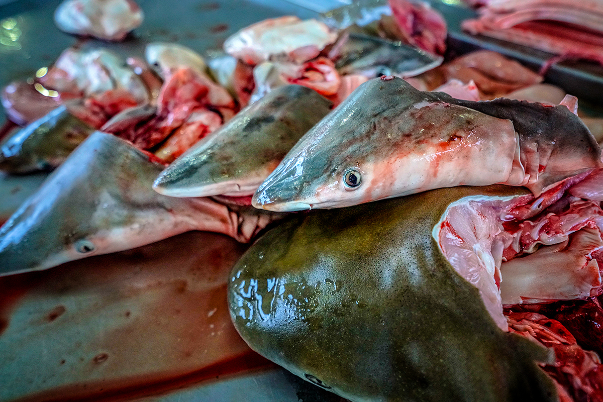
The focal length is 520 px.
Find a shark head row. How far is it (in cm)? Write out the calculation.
Location: (425, 148)
Opposite edges: (259, 187), (590, 133)
Span in the image = √((590 − 259)² + (187 − 133)²) = 335 px
Physical span ≈ 21.0 cm
Distance from the camera = focal length × physical span / span in the image = 520 × 21.0 / 335 = 32.6 cm
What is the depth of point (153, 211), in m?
0.419
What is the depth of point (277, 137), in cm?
39.5
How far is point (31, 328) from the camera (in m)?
0.414
